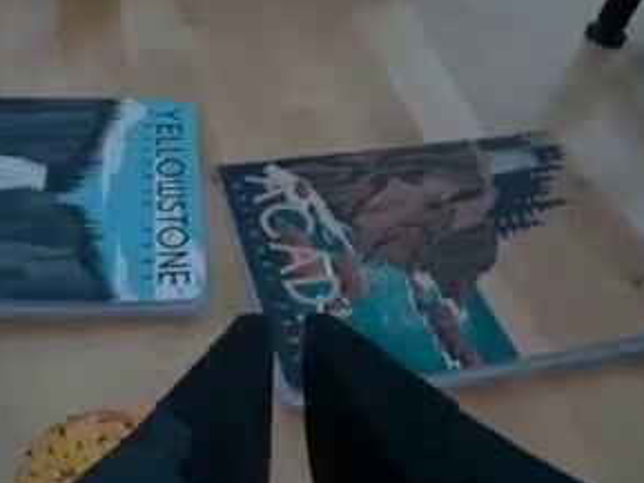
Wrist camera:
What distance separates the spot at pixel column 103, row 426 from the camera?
~26.6 cm
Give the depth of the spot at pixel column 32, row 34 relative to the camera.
~46.7 cm
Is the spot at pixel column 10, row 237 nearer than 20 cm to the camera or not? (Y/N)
N
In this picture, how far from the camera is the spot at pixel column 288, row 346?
~9.5 cm
